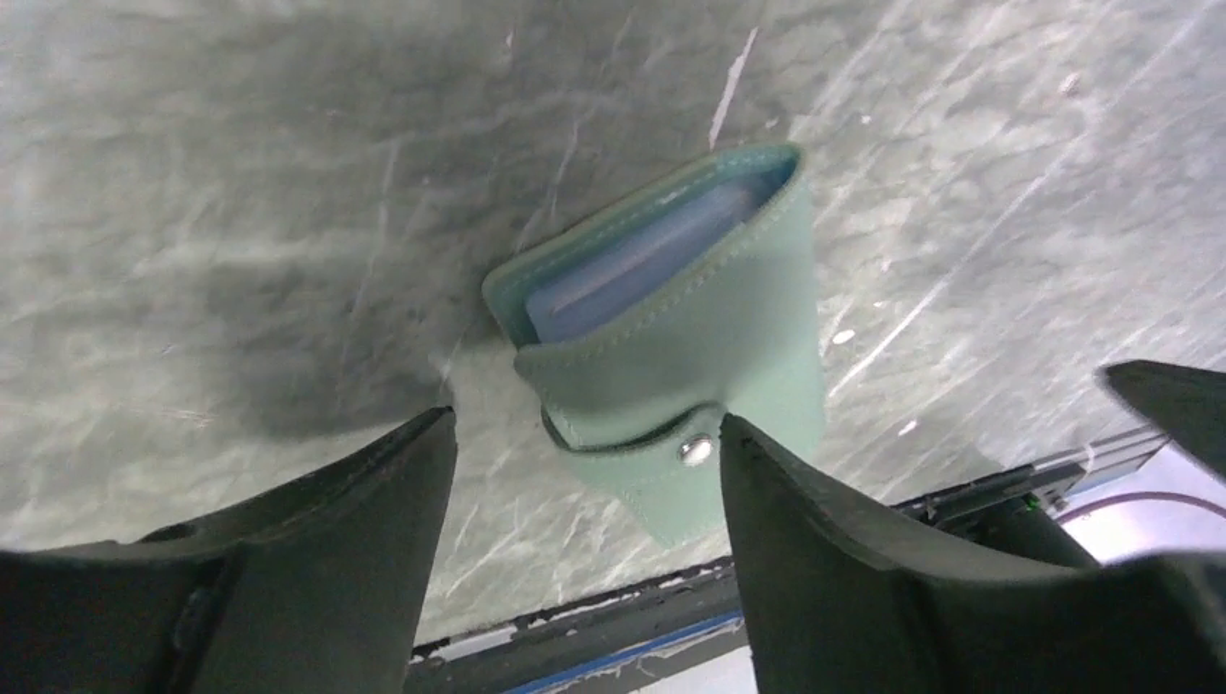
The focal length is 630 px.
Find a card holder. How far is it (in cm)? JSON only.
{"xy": [670, 288], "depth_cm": 12.2}
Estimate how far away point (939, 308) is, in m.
0.229
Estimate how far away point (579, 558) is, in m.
0.235
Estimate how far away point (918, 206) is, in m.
0.183
